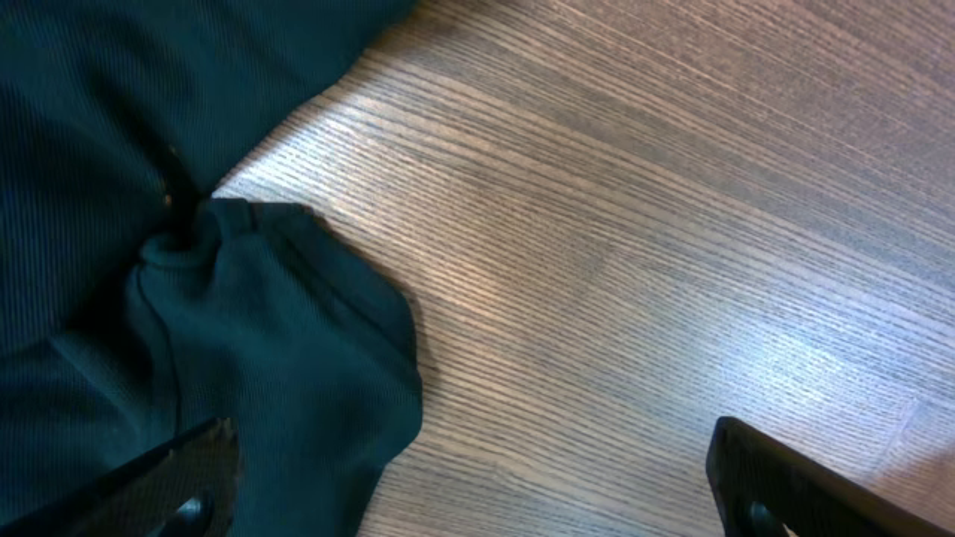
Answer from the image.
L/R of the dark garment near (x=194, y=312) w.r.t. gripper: Left
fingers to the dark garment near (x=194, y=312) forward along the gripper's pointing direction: 1.8 in
